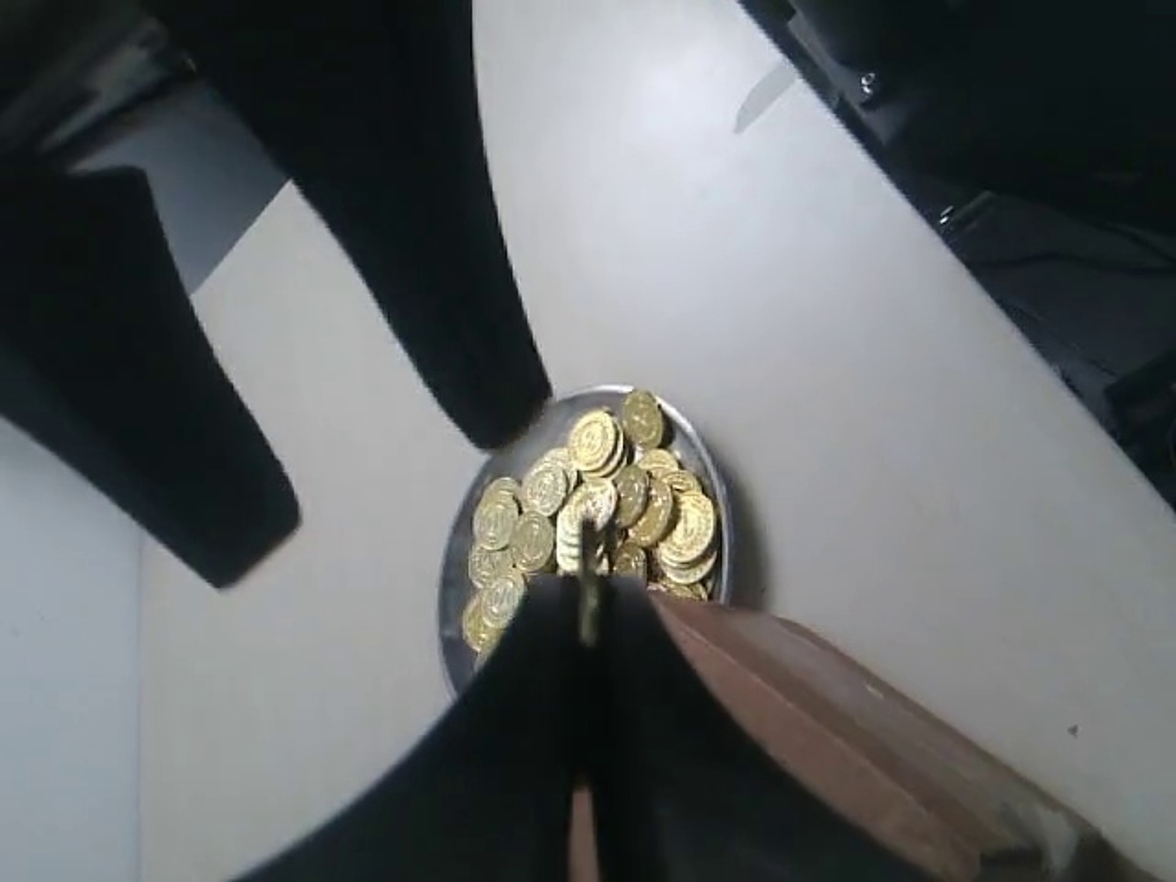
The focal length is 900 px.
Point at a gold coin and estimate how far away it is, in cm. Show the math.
Position in the image: (644, 421)
Endpoints: (643, 392), (643, 447)
Span in pixels = 447 - 392 = 55 px
Real span ~ 2.9 cm
Depth = focal length * real span / span in pixels = 900 * 2.9 / 55 = 47.5 cm
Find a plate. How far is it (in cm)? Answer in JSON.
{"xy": [581, 403], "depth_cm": 51.3}
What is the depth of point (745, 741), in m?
0.079
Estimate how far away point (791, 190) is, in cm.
47.7
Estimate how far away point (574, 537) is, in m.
0.482
